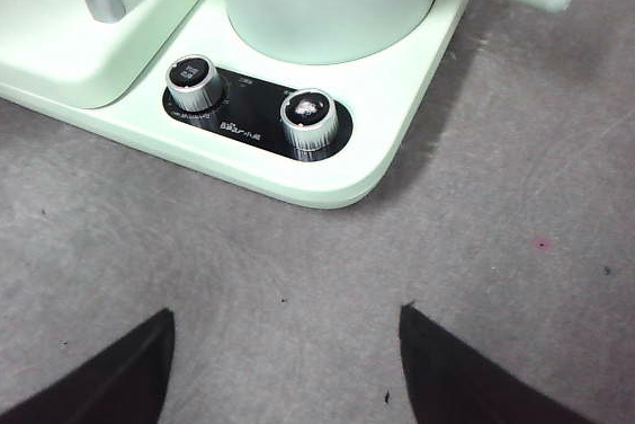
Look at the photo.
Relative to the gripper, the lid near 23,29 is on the left.
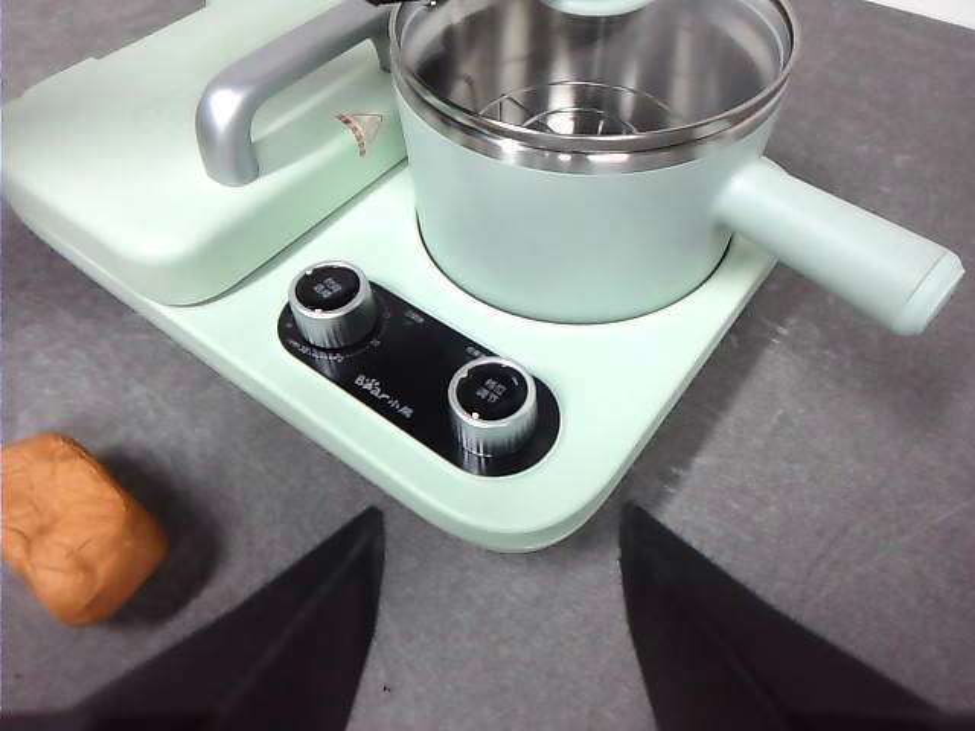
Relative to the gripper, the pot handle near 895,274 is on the right.
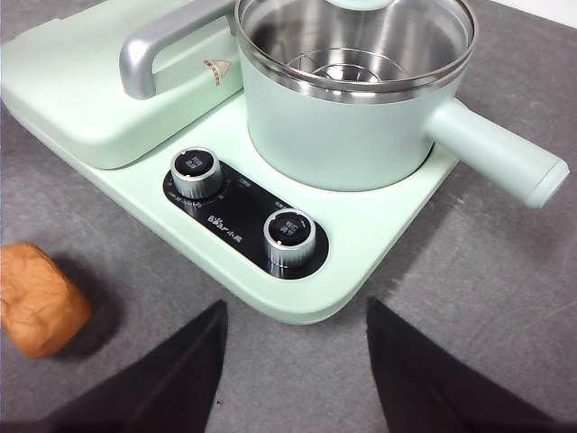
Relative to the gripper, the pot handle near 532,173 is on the right.
